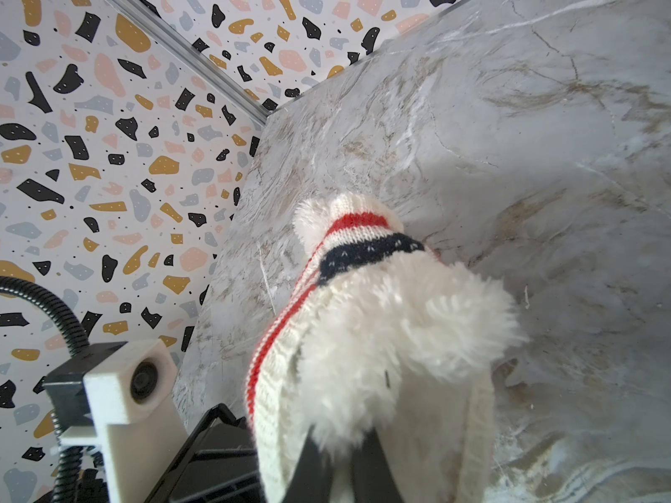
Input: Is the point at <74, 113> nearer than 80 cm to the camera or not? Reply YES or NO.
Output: YES
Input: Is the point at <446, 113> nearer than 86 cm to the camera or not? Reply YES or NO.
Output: YES
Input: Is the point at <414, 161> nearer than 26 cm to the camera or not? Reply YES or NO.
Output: NO
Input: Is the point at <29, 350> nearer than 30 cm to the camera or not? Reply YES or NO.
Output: NO
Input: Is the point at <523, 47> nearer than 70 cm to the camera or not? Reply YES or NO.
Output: YES
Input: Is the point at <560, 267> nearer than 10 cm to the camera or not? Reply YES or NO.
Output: NO
